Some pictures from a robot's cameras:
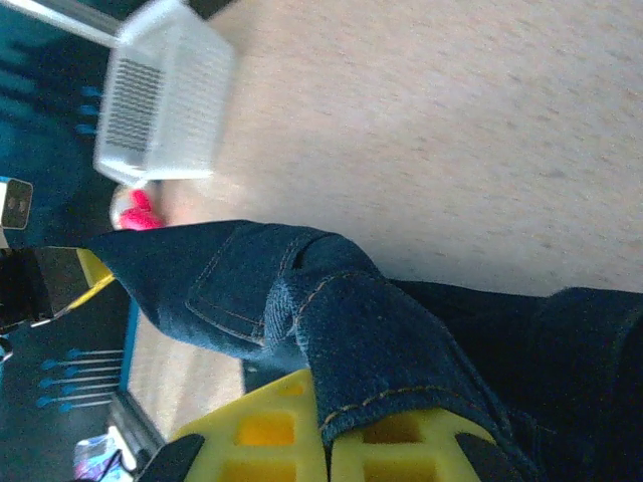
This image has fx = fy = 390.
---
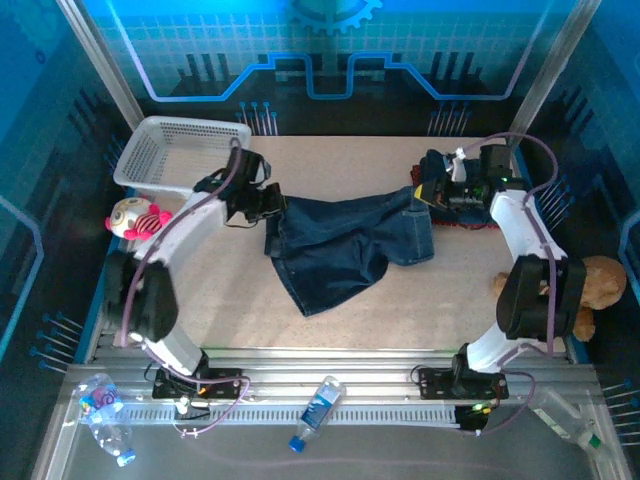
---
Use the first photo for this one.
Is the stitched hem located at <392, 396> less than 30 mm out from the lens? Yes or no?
No

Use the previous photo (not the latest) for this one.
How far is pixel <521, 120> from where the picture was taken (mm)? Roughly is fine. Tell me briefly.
About 260 mm from the camera.

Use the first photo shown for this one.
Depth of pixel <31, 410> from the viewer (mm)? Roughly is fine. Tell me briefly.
Roughly 745 mm.

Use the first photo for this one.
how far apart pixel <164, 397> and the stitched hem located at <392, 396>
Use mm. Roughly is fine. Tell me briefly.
Estimated: 670 mm.

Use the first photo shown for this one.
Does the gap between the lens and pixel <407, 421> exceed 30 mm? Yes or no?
Yes

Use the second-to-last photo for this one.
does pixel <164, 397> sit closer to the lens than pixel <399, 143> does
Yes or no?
No

